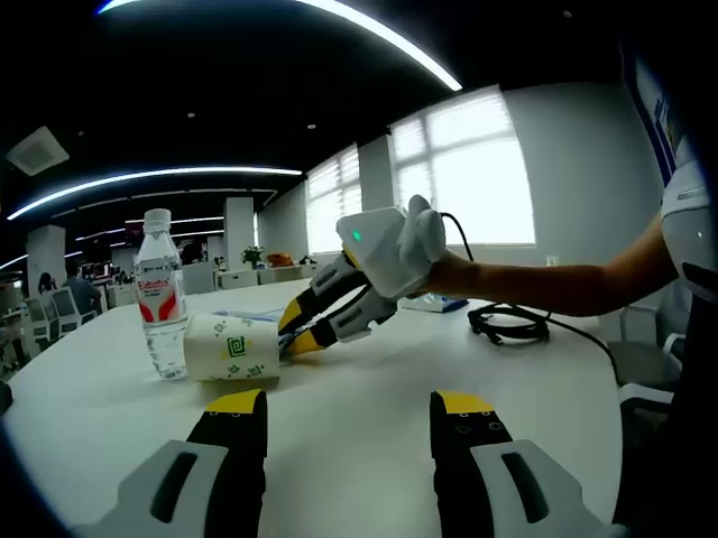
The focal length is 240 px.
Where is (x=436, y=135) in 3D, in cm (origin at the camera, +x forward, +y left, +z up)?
(244.7, -102.6, 186.6)

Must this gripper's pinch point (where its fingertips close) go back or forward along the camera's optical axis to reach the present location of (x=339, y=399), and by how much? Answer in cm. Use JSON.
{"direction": "forward", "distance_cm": 5.5}

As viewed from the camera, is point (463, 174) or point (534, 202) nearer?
point (534, 202)

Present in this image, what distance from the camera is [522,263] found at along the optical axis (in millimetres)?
1890

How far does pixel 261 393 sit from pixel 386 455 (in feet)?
0.265

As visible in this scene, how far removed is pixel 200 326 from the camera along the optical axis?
0.569 feet

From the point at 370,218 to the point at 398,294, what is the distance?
0.224 ft

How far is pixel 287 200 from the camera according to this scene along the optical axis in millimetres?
5515

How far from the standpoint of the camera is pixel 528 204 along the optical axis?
175.0 cm

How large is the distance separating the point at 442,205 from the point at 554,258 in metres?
1.687

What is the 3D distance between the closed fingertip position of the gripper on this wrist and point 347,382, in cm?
9.2

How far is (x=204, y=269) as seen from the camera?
56.22 inches

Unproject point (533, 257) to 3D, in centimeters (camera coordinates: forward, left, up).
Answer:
(178.9, -169.0, 24.8)

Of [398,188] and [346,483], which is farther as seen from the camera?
[398,188]

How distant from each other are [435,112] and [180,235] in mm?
5984

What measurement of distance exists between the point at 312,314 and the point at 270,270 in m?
3.493

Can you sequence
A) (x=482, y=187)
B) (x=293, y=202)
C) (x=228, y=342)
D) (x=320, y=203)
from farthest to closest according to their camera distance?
(x=293, y=202), (x=320, y=203), (x=482, y=187), (x=228, y=342)

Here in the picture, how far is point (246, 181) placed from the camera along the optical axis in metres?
4.674

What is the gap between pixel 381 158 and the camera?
3189 mm

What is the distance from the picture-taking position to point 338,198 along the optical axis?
13.818 feet

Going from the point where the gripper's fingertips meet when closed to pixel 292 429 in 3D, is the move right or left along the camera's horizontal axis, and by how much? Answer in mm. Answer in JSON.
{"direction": "left", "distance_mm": 42}

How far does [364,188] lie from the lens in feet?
11.785

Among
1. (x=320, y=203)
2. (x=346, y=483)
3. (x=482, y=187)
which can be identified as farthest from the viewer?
(x=320, y=203)

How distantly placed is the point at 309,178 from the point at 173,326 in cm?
546.6

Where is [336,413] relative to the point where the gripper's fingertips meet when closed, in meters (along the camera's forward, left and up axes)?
(0.036, 0.012, -0.047)

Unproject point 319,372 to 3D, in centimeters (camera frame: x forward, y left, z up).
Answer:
(22.9, 3.7, -9.1)

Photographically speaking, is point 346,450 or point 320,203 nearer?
point 346,450
